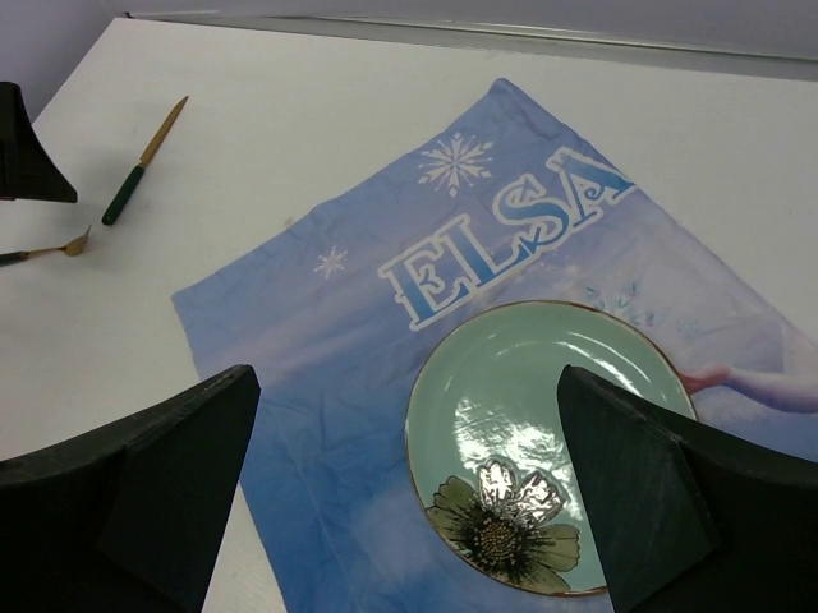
Measured left/right from the fingertips, the flowered plate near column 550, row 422 sits 103 mm right.
From the lens, the flowered plate is about 359 mm away.
